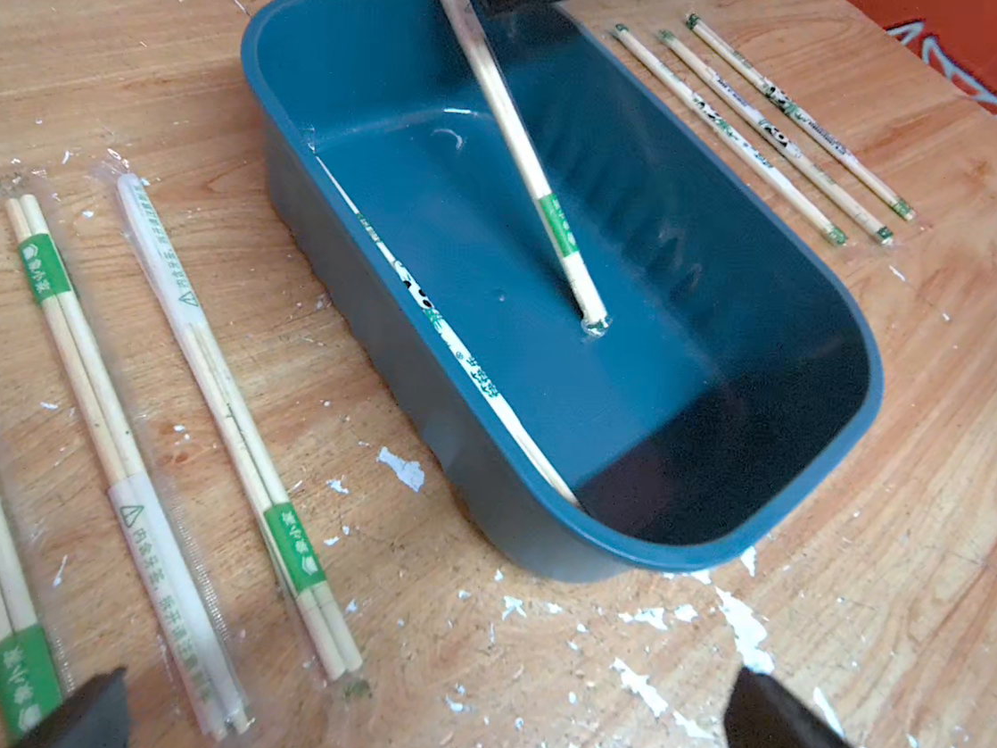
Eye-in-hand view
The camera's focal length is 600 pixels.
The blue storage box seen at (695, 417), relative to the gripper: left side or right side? Right
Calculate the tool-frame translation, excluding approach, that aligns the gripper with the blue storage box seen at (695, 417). Right: 0.119 m; down: 0.048 m
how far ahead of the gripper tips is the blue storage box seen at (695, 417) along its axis 0.159 m
